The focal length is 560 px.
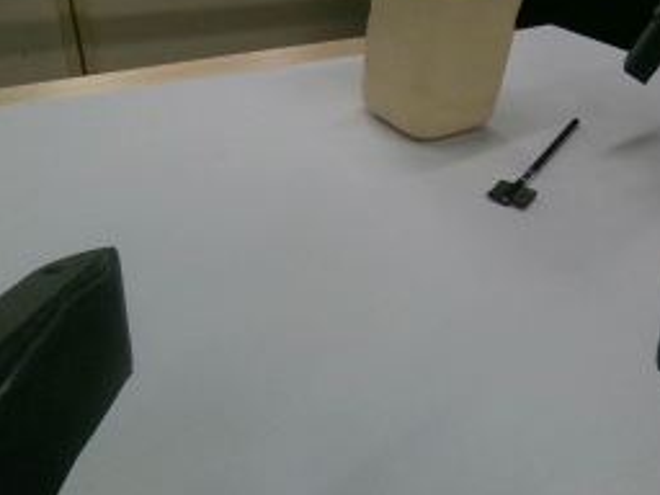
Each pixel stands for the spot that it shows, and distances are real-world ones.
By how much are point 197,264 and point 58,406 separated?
0.670ft

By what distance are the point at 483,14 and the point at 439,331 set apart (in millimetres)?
216

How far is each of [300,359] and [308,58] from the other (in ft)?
1.403

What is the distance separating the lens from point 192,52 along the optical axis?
158.6 centimetres

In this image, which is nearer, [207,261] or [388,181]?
[207,261]

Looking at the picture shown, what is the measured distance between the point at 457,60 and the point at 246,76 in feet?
0.642

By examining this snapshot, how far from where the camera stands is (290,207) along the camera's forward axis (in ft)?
1.044

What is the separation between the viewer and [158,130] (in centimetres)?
38.4

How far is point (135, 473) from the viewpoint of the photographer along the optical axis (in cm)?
18.6

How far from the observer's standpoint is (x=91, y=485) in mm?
181

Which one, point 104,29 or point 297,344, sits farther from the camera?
point 104,29

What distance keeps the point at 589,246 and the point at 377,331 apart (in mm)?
145

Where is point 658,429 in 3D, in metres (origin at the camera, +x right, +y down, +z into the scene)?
(0.127, 0.070, 0.214)

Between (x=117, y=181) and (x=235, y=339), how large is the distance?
146mm

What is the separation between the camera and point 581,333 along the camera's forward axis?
0.831ft

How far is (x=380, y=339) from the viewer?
0.791 feet

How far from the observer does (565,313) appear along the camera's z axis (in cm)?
26.3

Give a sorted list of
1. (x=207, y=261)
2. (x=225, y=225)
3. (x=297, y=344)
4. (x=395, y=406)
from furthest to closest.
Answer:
(x=225, y=225) → (x=207, y=261) → (x=297, y=344) → (x=395, y=406)

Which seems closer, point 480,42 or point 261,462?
point 261,462

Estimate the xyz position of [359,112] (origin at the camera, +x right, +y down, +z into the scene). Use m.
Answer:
(0.023, -0.106, 0.432)

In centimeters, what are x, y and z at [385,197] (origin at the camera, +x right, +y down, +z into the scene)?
(3.3, -3.0, 33.4)

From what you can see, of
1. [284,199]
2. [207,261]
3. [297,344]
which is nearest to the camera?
[297,344]

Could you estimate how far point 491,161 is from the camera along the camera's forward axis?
0.383 meters
